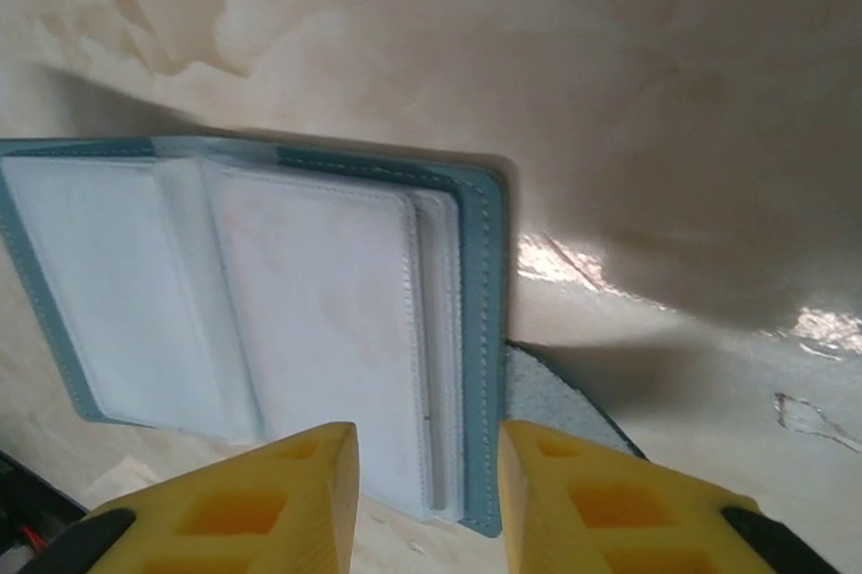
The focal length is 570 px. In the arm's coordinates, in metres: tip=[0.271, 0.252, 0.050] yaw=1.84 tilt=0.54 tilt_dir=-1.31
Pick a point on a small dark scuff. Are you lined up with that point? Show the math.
Small dark scuff: pixel (797, 414)
Spot straight below the gripper: (520, 328)
Error right in the image ≈ 0.053 m
Error up in the image ≈ -0.002 m
Image right, in the arm's axes = (cos(yaw), sin(yaw)) = (cos(1.84), sin(1.84)) = (-0.266, 0.964)
Image up, in the arm's axes = (-sin(yaw), cos(yaw)) = (-0.964, -0.266)
Move = error right × image right + error up × image up = 0.053 × (-0.266, 0.964) + (-0.002) × (-0.964, -0.266) = (-0.012, 0.052) m
New position = tip + move = (0.271, 0.252) + (-0.012, 0.052) = (0.259, 0.304) m
Length of the move = √((-0.012)² + 0.052²) = 0.053 m
Lined up (within 0.02 m)? 0.053 ≥ 0.02, so no
